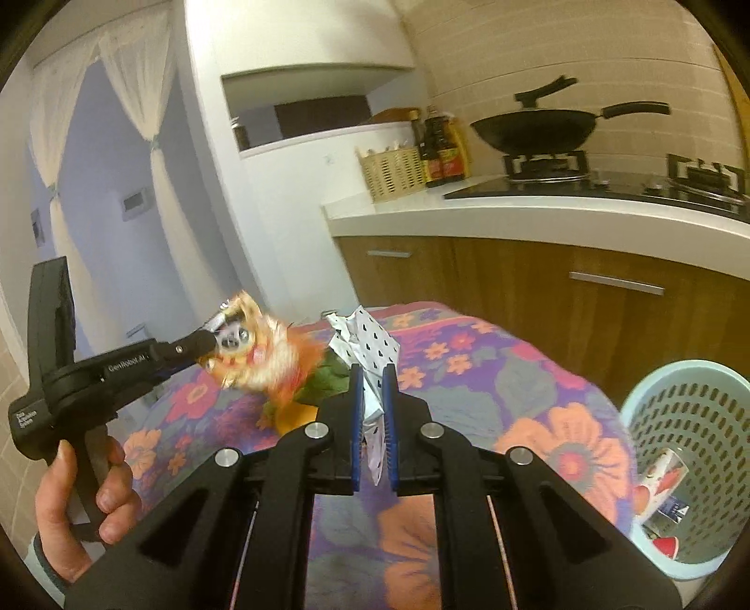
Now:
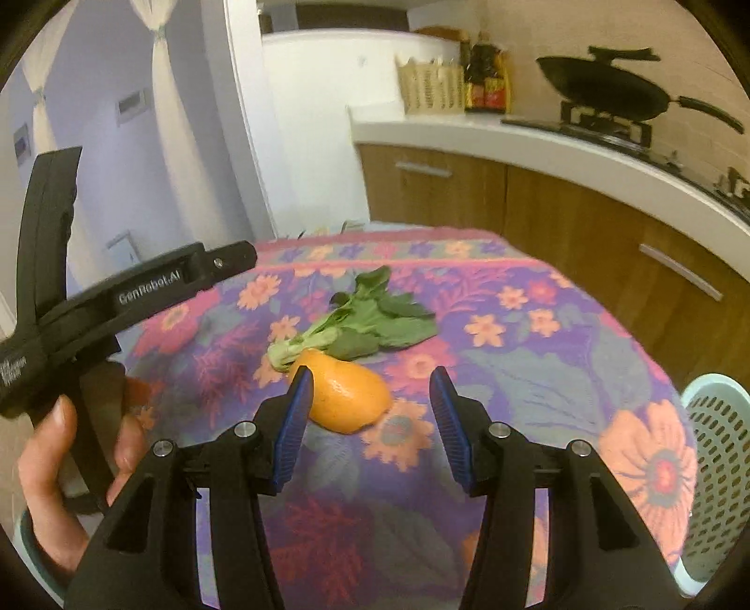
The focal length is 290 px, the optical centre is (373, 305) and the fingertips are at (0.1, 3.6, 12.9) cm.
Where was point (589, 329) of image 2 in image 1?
[497, 361]
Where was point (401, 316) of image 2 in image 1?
[347, 376]
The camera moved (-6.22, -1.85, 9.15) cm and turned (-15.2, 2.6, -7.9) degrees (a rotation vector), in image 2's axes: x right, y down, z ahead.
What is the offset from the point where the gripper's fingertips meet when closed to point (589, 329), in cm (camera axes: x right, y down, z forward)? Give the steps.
Match in image 1: (497, 361)
Lens distortion: too large to triangulate
Estimated depth ≈ 17.9 cm
Right of the camera ≈ 16.8 cm
Down from the camera ≈ 1.9 cm
Offset = (right, down, depth) - fingertips = (16.8, 1.9, 17.9) - (0.1, 3.6, 12.9) = (16.7, -1.7, 5.0) cm
Would closing now pinch that exact spot? no
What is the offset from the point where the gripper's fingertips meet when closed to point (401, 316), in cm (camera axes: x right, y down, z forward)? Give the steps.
Match in image 1: (347, 376)
Lens distortion: small
Without the rotation = (347, 376) rotated by (15.2, -2.6, 7.9) degrees = (330, 293)
Disparity in x = 330 - 401 = -71 px
Pixels from centre = 330 - 373 = -43 px
Depth = (focal length · move right - pixels from centre · move ahead) / disparity = (290 · (-6.22) - (-43) · 9.15) / (-71) = (-1803.8 - (-393.45)) / (-71) = -1410.35 / (-71) = 19.9 cm
Right of the camera = (x - centre x) · depth / focal length = (401 - 373) · 19.9 / 290 = 1.9 cm
Down from the camera = (y - centre y) · depth / focal length = (316 - 305) · 19.9 / 290 = 0.8 cm
Offset = (right, down, depth) - fingertips = (1.9, 0.8, 19.9) - (0.1, 3.6, 12.9) = (1.8, -2.8, 7.0) cm
Would closing now pinch that exact spot? no
